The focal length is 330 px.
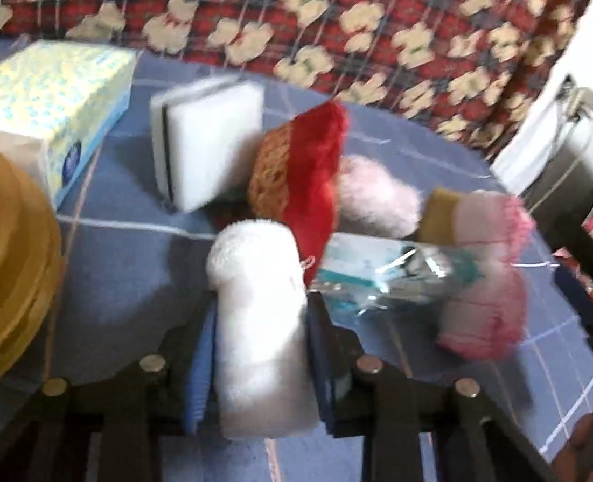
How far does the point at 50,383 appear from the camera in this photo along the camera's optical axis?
0.199ft

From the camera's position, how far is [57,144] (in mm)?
120

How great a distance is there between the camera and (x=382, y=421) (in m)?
0.062

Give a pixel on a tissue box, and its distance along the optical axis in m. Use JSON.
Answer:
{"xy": [39, 115], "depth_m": 0.111}

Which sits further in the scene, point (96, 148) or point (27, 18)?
point (27, 18)

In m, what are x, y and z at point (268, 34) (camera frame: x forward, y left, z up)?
(0.355, 0.030, 0.259)

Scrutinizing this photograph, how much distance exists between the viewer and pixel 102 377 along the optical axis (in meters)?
0.107

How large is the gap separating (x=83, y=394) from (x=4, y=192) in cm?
7.5

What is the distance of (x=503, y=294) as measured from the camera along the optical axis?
0.159m

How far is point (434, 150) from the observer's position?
0.471 m

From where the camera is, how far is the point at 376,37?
0.389 metres

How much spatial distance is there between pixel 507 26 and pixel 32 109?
2.152 feet

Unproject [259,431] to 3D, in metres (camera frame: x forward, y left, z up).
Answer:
(0.088, 0.010, -0.058)

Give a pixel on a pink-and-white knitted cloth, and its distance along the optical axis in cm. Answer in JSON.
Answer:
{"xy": [486, 281], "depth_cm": 16.7}

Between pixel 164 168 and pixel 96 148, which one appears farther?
pixel 96 148

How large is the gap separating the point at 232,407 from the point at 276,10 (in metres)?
0.409

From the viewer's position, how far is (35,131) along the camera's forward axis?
0.106m

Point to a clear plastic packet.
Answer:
(384,276)

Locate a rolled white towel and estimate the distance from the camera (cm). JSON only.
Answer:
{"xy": [257, 309], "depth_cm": 10.5}

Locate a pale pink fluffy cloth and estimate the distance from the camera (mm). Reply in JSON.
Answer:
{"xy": [378, 196], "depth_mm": 175}

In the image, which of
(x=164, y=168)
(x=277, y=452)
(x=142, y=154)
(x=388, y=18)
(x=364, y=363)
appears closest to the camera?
(x=364, y=363)

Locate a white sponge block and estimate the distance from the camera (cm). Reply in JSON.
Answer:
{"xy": [206, 137], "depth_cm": 14.3}

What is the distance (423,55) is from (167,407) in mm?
530
